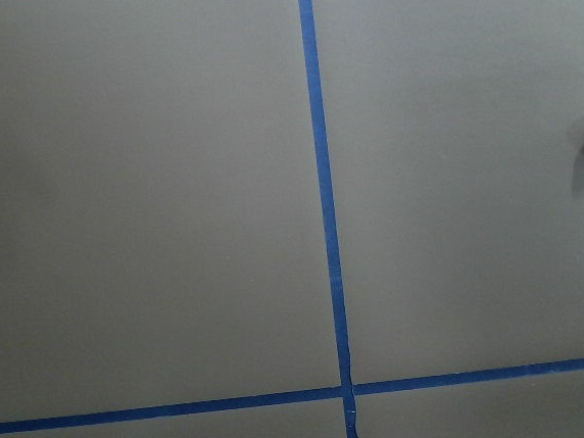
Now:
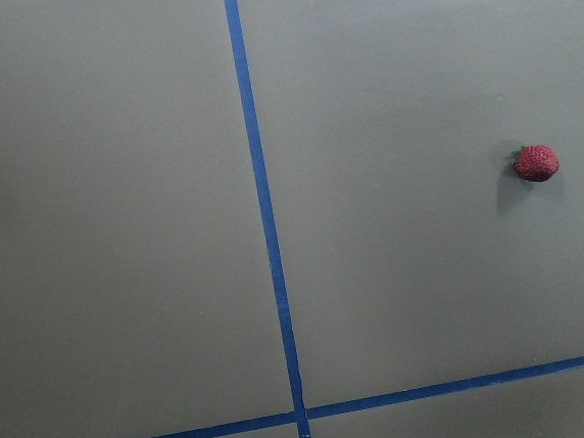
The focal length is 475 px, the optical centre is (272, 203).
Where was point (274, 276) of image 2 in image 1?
[328, 247]
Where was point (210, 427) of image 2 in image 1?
[255, 396]
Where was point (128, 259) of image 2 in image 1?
[179, 222]
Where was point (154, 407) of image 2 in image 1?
[199, 373]
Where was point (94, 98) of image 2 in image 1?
[152, 52]
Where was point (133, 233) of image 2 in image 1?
[185, 195]
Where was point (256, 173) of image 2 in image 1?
[316, 138]
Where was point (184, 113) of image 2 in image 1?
[244, 72]
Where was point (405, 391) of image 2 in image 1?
[458, 374]
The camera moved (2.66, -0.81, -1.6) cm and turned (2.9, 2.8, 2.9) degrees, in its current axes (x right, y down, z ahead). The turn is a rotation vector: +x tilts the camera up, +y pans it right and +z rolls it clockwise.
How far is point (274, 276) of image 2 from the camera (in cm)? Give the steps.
Match in image 1: (328, 247)
Lens distortion: small
Without the rotation = (328, 247) rotated by (-2.9, -2.8, -2.9) degrees = (308, 269)
Parallax in x = 308 − 274 = 34 px
Pixels from centre = 308 − 272 = 36 px
Depth = (focal length × move right − pixels from centre × move ahead) / parallax = (475 × 2.66 − 36 × (-1.6)) / 34 = (1263.5 − (-57.6)) / 34 = 1321.1 / 34 = 38.9 cm
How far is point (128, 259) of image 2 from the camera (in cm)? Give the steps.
Match in image 1: (179, 222)
Lens distortion: small
Without the rotation = (179, 222) rotated by (-2.9, -2.8, -2.9) degrees = (156, 252)
Parallax in x = 156 − 128 = 28 px
Pixels from centre = 156 − 272 = -116 px
Depth = (focal length × move right − pixels from centre × move ahead) / parallax = (475 × 2.66 − (-116) × (-1.6)) / 28 = (1263.5 − 185.6) / 28 = 1077.9 / 28 = 38.5 cm
